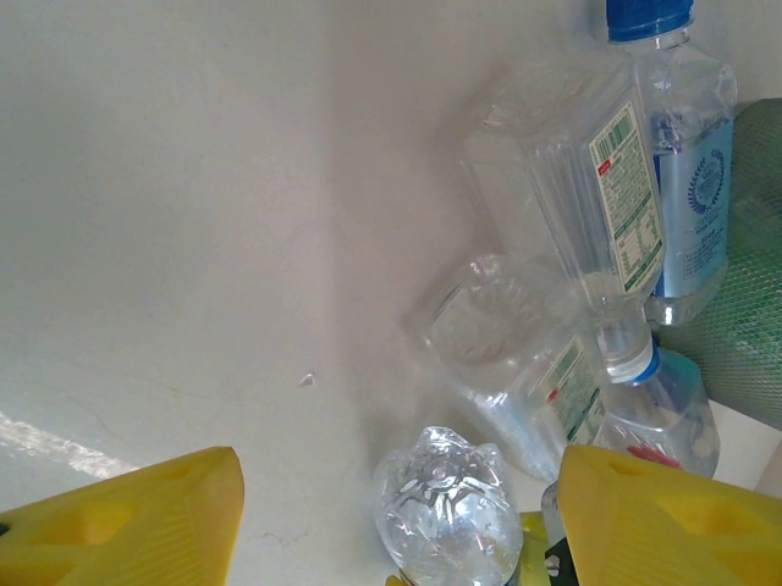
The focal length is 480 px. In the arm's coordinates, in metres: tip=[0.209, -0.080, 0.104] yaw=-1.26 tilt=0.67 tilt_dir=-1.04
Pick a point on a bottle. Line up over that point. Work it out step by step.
Bottle: pixel (688, 86)
Spot straight below the gripper: (234, 333)
Gap right in the picture ≈ 0.188 m
Gap up in the picture ≈ 0.081 m
Picture right, in the arm's axes = (cos(yaw), sin(yaw)) = (cos(-1.26), sin(-1.26)) = (0.306, -0.952)
Picture up, in the arm's axes = (-sin(yaw), cos(yaw)) = (0.952, 0.306)
Move = gap right × picture right + gap up × picture up = 0.188 × (0.306, -0.952) + 0.081 × (0.952, 0.306) = (0.135, -0.154) m
Goal = tip + move = (0.209, -0.080) + (0.135, -0.154) = (0.344, -0.234) m
Distance to move = √(0.135² + (-0.154)²) = 0.205 m
Lined up before moving (within 0.02 m)? 0.205 ≥ 0.02, so no
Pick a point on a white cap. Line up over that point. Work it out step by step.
White cap: pixel (628, 371)
Spot straight below the gripper: (234, 333)
Gap right in the picture ≈ 0.182 m
Gap up in the picture ≈ -0.054 m
Picture right, in the arm's axes = (cos(yaw), sin(yaw)) = (cos(-1.26), sin(-1.26)) = (0.306, -0.952)
Picture up, in the arm's axes = (-sin(yaw), cos(yaw)) = (0.952, 0.306)
Move = gap right × picture right + gap up × picture up = 0.182 × (0.306, -0.952) + (-0.054) × (0.952, 0.306) = (0.004, -0.190) m
Goal = tip + move = (0.209, -0.080) + (0.004, -0.190) = (0.213, -0.270) m
Distance to move = √(0.004² + (-0.190)²) = 0.190 m
Lined up before moving (within 0.02 m)? 0.190 ≥ 0.02, so no
